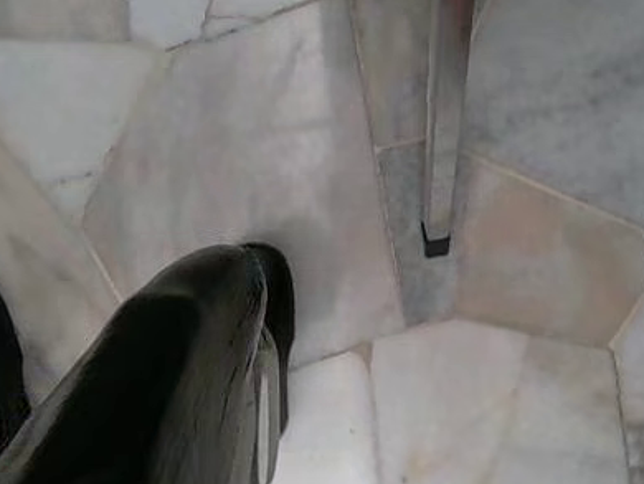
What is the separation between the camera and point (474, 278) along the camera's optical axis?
2.027 ft

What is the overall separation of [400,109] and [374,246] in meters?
0.127

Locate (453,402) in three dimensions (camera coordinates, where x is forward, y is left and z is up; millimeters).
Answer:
(630, -127, -153)

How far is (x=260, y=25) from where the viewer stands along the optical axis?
0.601 meters

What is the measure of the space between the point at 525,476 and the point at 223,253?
621 mm

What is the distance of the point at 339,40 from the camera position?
1.966 ft

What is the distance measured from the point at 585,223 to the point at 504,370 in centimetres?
15.8

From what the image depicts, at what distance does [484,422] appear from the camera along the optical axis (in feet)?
2.069

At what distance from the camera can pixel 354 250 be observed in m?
0.620

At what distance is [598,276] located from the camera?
2.013 ft

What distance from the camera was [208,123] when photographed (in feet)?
2.010

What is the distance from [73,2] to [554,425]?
0.592m

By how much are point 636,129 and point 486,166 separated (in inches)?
5.61

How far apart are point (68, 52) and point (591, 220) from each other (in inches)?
19.78

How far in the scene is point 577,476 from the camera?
0.632m

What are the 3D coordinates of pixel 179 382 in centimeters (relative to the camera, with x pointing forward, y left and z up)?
(6.1, 1.3, -1.3)

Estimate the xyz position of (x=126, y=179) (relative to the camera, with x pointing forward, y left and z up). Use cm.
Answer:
(62.0, 17.9, 5.8)

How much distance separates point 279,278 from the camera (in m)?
0.605
